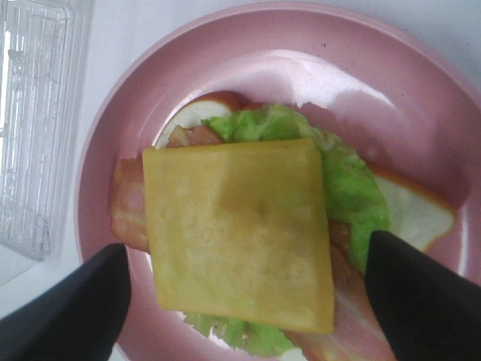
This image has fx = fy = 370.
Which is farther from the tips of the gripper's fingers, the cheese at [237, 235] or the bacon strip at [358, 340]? bacon strip
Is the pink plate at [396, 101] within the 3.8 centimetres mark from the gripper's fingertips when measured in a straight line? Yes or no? no
